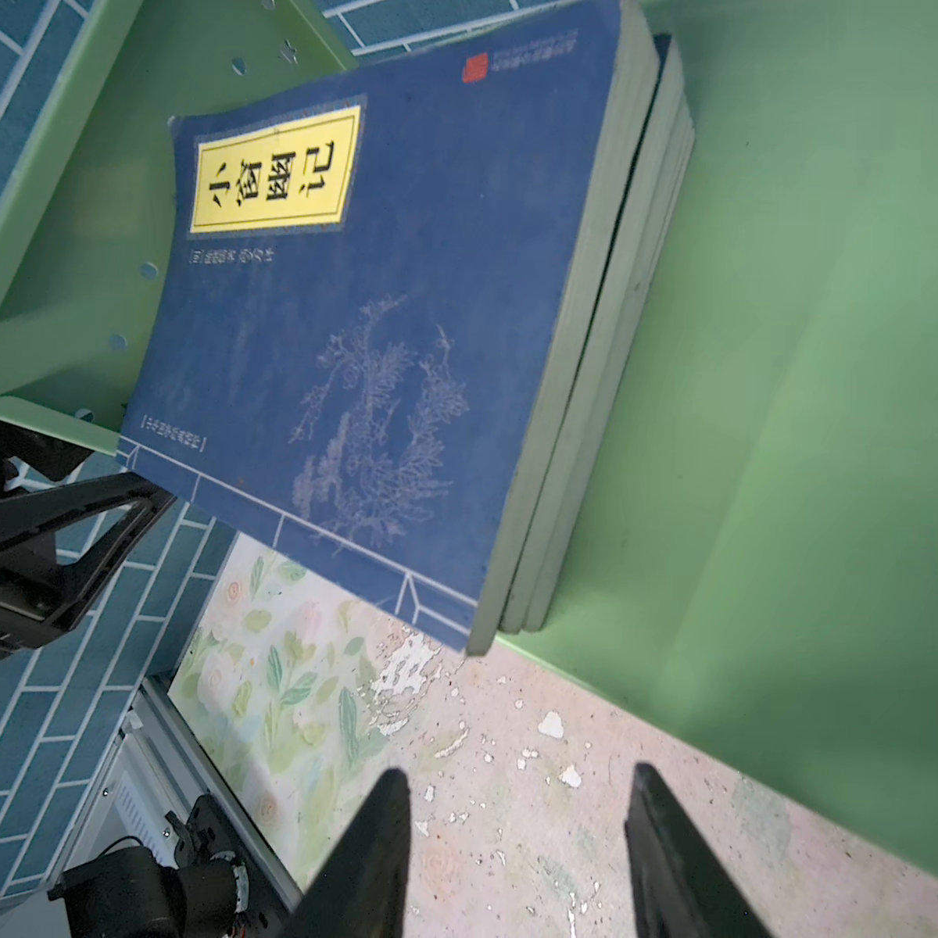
lateral delta fingertips to the yellow title label at (273, 173)
A: left 2.9 inches B: right 2.9 inches
A: left 2.9 inches
Is the blue cover at (331, 408) found on the right side of the jaws from the camera's view?
A: No B: Yes
A: No
Moving forward 10 inches along where it's aimed, does the hand stay short of the yellow title label at (273, 173)?
A: No B: Yes
A: No
Say the depth of the blue cover at (331, 408).
A: 5.6 inches B: 9.2 inches C: 15.3 inches
A: 5.6 inches
